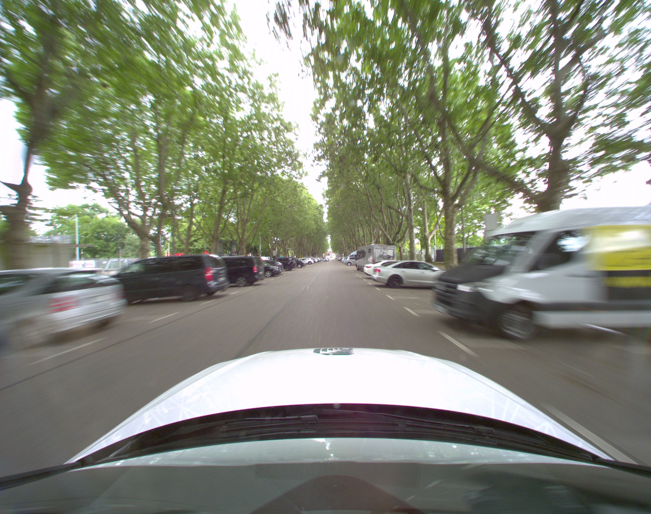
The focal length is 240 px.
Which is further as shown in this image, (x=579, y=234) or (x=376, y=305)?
(x=376, y=305)

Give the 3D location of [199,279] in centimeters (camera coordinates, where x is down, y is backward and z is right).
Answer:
(92, -929, -498)

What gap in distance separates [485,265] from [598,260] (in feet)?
6.27

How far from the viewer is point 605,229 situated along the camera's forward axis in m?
4.66

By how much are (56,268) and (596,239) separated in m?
11.1

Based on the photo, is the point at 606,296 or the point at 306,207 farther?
the point at 306,207

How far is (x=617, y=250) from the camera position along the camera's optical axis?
15.0ft

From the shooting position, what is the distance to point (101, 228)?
203 ft

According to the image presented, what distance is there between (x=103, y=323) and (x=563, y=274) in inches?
411

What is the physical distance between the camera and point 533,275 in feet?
15.0

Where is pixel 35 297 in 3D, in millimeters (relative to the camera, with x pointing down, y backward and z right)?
(832, -4859, -5885)

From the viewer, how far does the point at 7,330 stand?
4.76 meters

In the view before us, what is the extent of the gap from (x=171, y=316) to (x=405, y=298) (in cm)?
769

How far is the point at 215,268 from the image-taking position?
10390mm

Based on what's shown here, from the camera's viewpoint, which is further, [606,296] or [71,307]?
[71,307]

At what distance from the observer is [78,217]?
16.8 meters

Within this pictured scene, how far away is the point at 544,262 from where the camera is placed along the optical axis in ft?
17.6

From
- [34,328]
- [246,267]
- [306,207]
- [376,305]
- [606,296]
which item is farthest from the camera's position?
[306,207]

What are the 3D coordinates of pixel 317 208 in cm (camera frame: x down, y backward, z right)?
(-1335, -6971, -347)

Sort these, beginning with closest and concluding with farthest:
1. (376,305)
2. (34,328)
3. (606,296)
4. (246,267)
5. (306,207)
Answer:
(606,296) < (34,328) < (376,305) < (246,267) < (306,207)

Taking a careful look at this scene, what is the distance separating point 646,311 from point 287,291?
35.1 feet

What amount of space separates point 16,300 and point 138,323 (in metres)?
2.18

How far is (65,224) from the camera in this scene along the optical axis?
1711 cm
